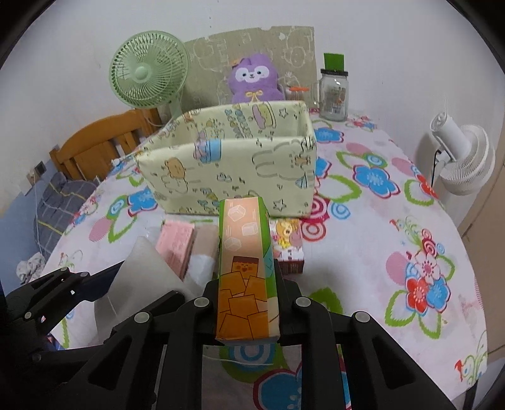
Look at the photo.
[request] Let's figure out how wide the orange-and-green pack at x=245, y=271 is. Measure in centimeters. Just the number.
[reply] 2.3
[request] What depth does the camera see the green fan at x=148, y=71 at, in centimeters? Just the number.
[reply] 29.9
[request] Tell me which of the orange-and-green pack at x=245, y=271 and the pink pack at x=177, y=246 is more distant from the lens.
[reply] pink pack
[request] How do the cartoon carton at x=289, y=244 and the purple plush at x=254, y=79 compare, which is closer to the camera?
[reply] cartoon carton
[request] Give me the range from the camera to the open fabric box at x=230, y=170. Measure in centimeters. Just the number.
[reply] 17.6
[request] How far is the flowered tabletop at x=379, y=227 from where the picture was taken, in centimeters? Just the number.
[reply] 18.9
